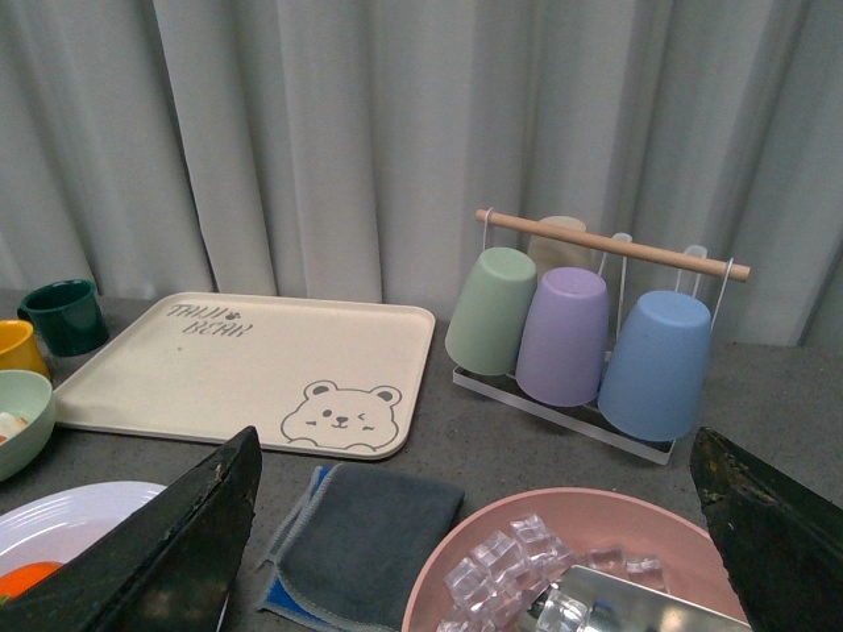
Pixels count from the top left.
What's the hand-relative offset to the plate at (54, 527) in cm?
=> The fingertips will meet the plate at (54, 527) after a gripper-frame move of 28.7 cm to the left, 26.2 cm down and 18.6 cm forward.
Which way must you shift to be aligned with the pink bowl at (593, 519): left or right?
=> The lateral correction needed for the pink bowl is to the right.
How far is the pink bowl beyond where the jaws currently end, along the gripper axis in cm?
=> The remaining forward travel before the fingers are even with the pink bowl is 14.5 cm.
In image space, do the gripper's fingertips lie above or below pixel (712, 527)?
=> In the picture, the gripper's fingertips are above pixel (712, 527).
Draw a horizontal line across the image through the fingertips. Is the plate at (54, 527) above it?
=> No.
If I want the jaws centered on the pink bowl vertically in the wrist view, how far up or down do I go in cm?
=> In the gripper frame, the vertical correction needed to align with the pink bowl is 19.9 cm down.
